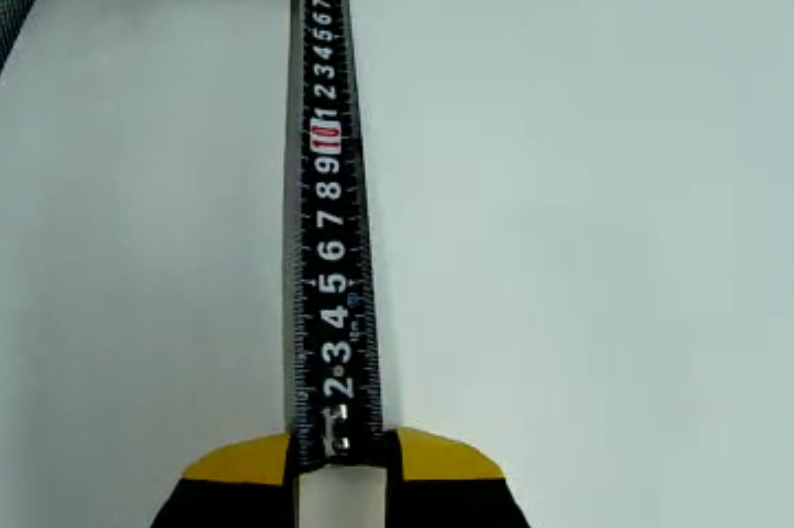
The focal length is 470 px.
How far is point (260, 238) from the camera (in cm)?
14.9
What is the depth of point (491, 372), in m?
0.13
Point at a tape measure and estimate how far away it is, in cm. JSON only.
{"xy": [335, 381], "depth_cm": 11.2}
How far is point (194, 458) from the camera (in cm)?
12.1
